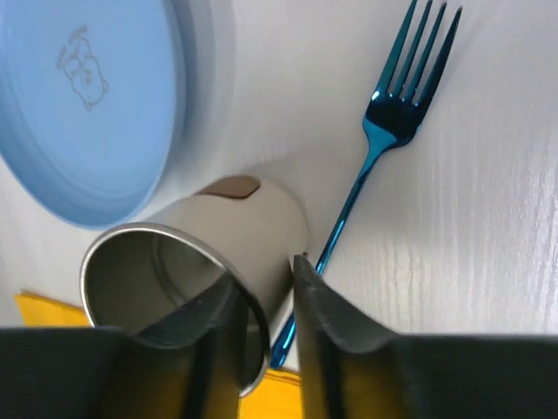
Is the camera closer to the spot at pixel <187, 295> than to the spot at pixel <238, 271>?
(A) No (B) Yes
A
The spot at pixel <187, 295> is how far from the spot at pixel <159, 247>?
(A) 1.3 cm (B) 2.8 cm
B
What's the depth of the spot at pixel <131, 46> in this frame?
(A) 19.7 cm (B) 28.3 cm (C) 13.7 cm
A
